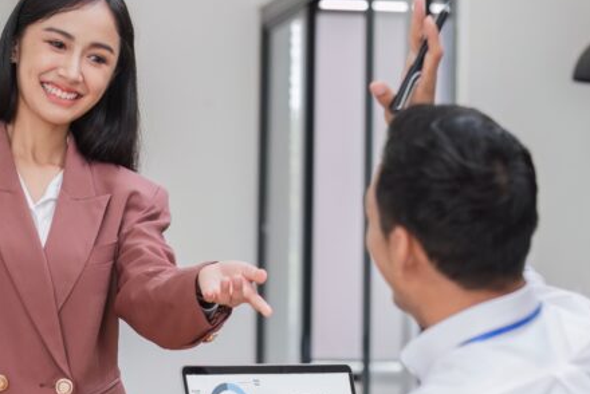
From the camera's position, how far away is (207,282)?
2314 millimetres

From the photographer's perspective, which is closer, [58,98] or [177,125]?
[58,98]

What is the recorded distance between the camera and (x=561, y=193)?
16.5ft

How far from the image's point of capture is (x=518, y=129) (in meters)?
4.97

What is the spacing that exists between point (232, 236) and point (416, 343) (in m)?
5.69

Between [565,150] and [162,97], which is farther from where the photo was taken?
[162,97]

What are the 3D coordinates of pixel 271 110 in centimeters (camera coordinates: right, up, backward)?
(-10, 37, -737)

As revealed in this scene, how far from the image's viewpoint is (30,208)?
94.8 inches

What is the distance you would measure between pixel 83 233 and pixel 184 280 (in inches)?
7.0

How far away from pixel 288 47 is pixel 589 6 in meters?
2.36

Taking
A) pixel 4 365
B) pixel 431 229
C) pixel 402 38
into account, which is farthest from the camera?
pixel 402 38

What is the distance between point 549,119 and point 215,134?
258cm

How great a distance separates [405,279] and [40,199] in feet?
3.09

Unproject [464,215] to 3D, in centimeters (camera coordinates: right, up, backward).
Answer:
(16, -2, -158)

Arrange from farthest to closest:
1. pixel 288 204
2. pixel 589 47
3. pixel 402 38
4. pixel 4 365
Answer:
pixel 288 204, pixel 402 38, pixel 589 47, pixel 4 365

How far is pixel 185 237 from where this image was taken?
7.27 m

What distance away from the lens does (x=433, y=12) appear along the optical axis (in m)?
5.36

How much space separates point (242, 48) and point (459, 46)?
2602 millimetres

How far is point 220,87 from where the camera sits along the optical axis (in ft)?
24.2

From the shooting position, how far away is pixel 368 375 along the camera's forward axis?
20.2 feet

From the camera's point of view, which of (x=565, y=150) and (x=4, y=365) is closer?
(x=4, y=365)

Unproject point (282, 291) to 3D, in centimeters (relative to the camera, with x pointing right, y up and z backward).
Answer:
(-5, -41, -727)

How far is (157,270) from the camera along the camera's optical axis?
94.1 inches
